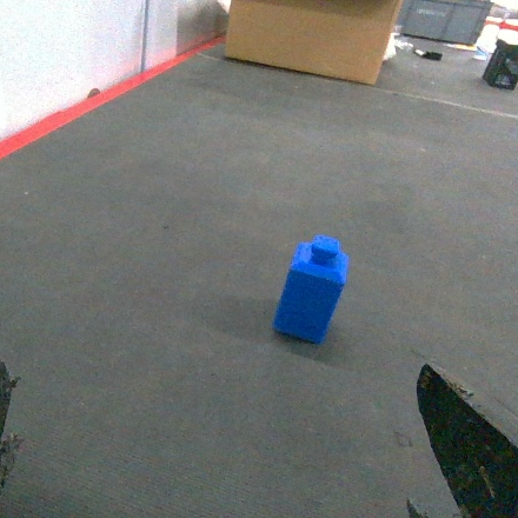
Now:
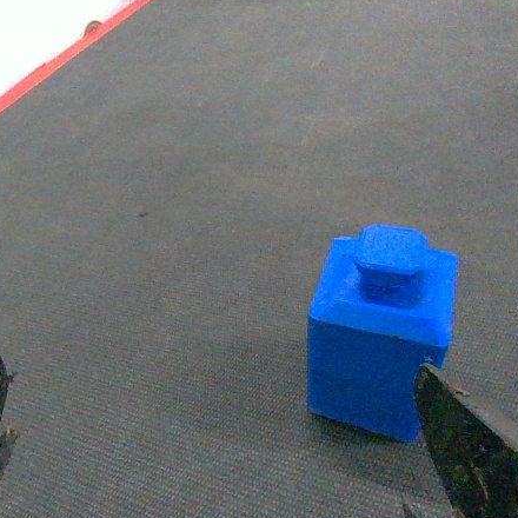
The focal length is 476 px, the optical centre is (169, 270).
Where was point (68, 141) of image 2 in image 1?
[99, 173]
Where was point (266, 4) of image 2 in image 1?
[227, 113]
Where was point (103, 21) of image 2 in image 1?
[101, 90]
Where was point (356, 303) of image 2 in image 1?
[310, 264]
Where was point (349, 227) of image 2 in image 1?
[288, 254]
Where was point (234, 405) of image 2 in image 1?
[235, 323]
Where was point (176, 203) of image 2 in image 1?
[185, 224]
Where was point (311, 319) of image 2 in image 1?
[291, 270]
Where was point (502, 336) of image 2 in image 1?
[360, 310]
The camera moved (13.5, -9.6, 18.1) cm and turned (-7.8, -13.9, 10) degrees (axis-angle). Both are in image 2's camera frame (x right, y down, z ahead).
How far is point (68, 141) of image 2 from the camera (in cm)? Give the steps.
In image 1: (99, 173)
Lens distortion: small
With the camera's turn undone = (99, 173) rotated by (7.8, 13.9, -10) degrees = (192, 109)
Disparity in x = 192 - 68 = 124 px
Pixels from centre = 192 - 169 = 23 px
Depth = (focal length * move right - pixels from centre * move ahead) / disparity = (476 * 13.5 - 23 * 18.1) / 124 = (6426 - 416.3) / 124 = 6009.7 / 124 = 48.5 cm
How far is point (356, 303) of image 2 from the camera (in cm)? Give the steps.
In image 1: (310, 264)
Lens distortion: small
With the camera's turn undone = (310, 264) rotated by (7.8, 13.9, -10) degrees = (441, 156)
Disparity in y = 156 - 303 = -147 px
Pixels from centre = 156 - 270 = -114 px
Depth = (focal length * move down - pixels from centre * move ahead) / disparity = (476 * (-9.6) - (-114) * 18.1) / (-147) = (-4569.6 - (-2063.4)) / (-147) = -2506.2 / (-147) = 17.0 cm
